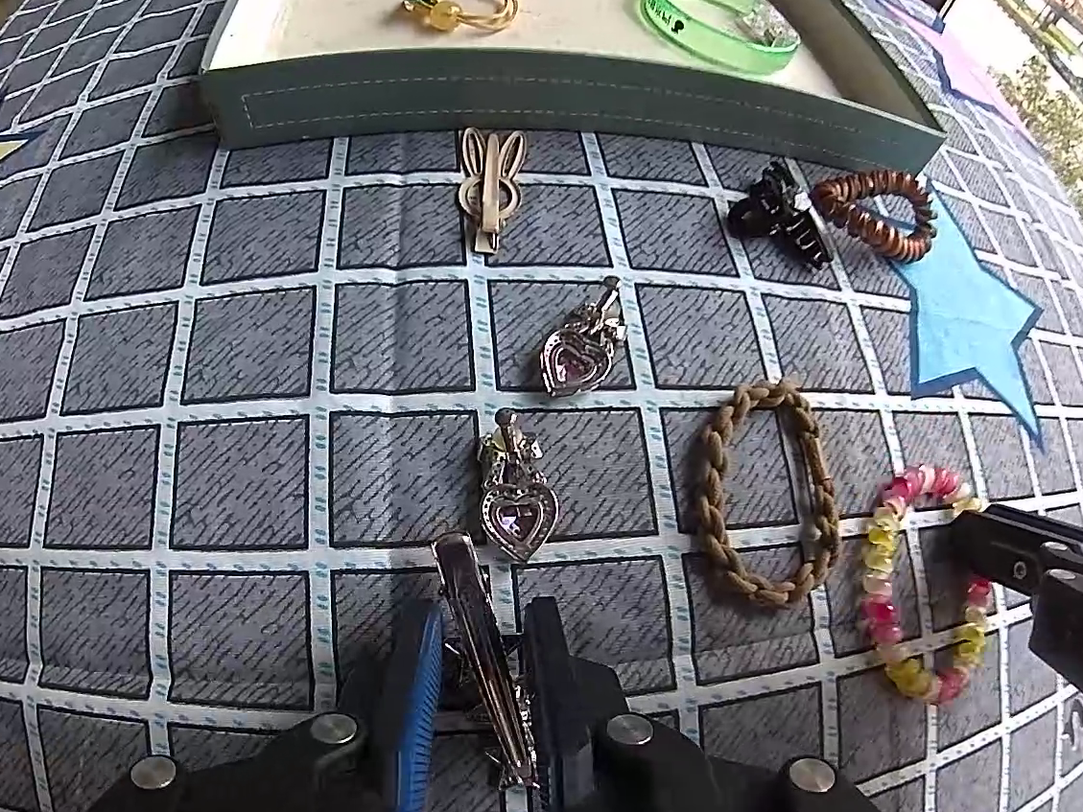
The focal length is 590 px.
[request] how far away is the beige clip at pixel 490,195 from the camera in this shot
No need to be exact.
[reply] approximately 0.17 m
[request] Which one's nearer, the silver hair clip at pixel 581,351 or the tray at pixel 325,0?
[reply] the silver hair clip
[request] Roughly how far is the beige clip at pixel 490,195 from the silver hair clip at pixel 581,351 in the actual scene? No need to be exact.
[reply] approximately 0.06 m
